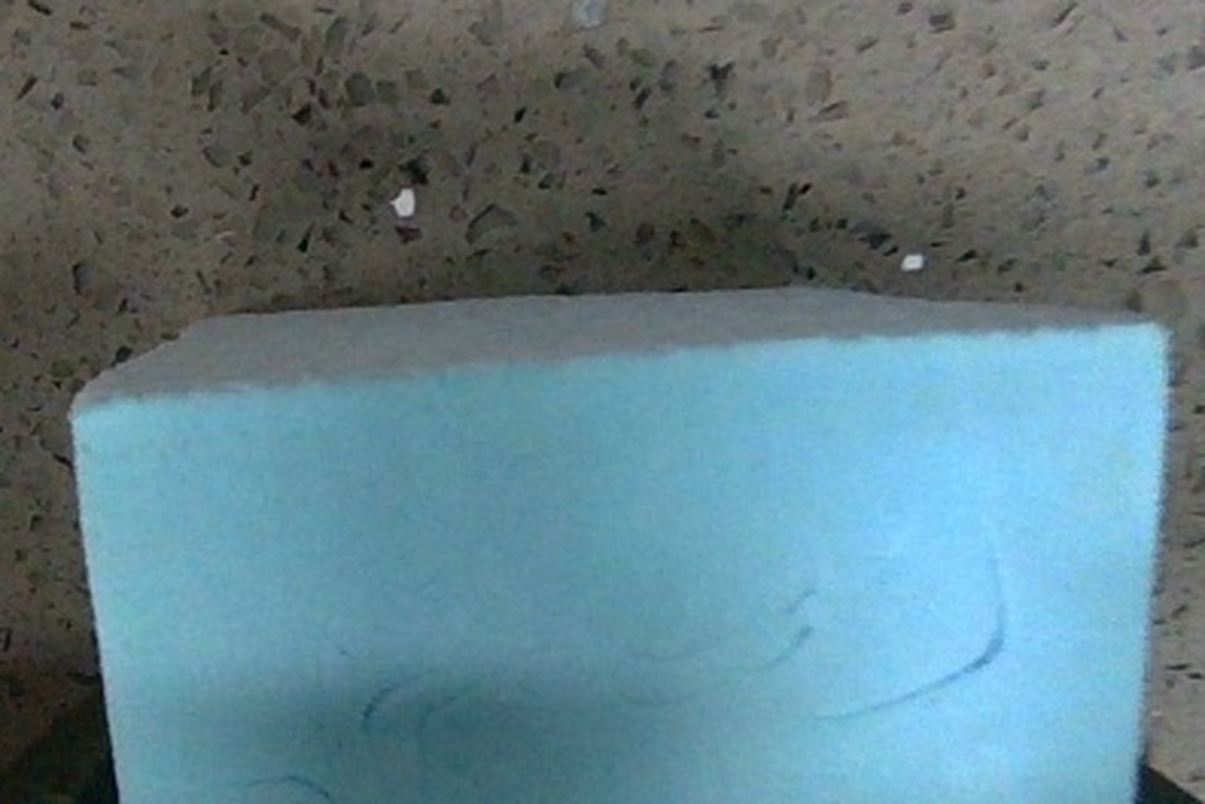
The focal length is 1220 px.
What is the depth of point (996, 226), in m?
0.12
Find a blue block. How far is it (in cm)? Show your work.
Pixel: (622, 686)
Edges: (117, 740), (1139, 740)
Span in the image = 1139 - 117 = 1022 px
True span: about 5.7 cm
Depth = focal length * true span / span in the image = 1220 * 5.7 / 1022 = 6.8 cm
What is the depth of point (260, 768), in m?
0.07
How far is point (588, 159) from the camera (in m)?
0.12
